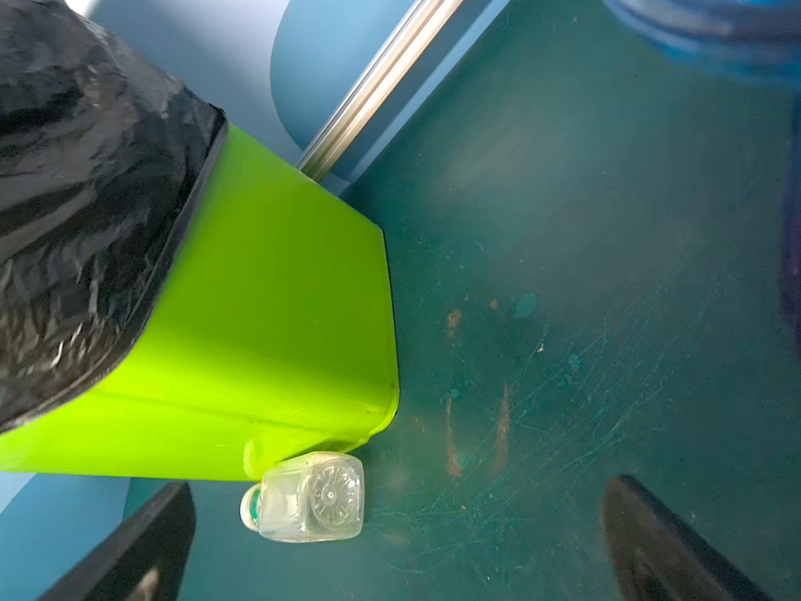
Move the end effector until it points at the bottle at pixel <305, 505> — how far in each direction, sideways and vertical? (Unit: inches) Reply in plain English.
Answer:
Just 2.3 inches left and 8.4 inches down.
What distance along the pointing axis separates the jaws from the bottle at pixel <305, 505>? (Unit: inches) Reply in plain English.
Answer:
About 5.8 inches, forward only.
